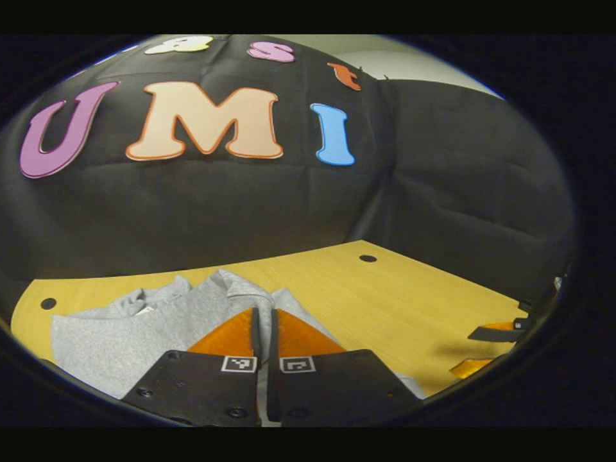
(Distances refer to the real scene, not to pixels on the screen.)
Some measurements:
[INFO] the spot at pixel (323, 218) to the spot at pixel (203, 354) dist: 56.4 centimetres.
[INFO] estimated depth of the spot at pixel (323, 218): 60.9 centimetres.
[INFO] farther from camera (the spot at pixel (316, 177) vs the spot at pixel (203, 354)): The spot at pixel (316, 177).
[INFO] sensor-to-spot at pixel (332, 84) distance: 50.3 centimetres.
